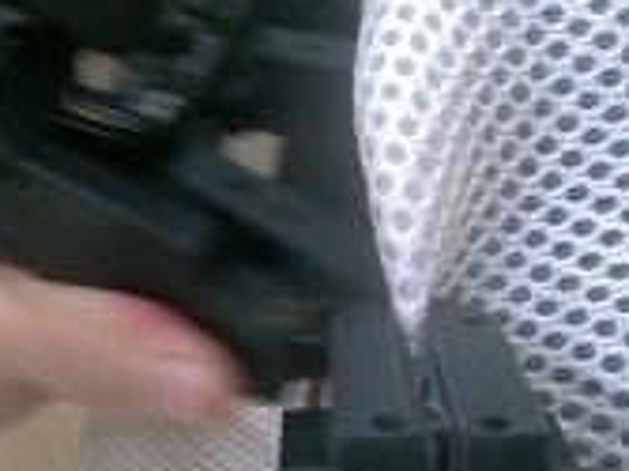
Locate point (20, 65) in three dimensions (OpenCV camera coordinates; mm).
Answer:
(-50, -29, 144)

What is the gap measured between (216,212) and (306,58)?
1.92 inches

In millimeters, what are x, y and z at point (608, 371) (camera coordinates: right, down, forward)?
(46, 21, 127)

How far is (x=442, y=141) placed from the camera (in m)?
0.126

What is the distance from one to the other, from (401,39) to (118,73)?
53mm

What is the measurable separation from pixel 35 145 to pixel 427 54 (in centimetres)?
6.4

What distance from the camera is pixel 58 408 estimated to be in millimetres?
274

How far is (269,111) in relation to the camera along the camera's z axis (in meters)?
0.177

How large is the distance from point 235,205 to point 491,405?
69mm

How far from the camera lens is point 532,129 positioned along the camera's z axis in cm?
14.5

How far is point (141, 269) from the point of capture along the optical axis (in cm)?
13.9

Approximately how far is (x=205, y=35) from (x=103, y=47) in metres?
0.024

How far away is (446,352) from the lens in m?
0.092

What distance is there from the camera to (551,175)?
0.146 metres

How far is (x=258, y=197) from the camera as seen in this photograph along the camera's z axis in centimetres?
14.3

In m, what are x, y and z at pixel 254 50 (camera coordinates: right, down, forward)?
(-0.012, -0.037, 0.173)

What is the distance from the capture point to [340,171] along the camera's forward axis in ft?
0.598
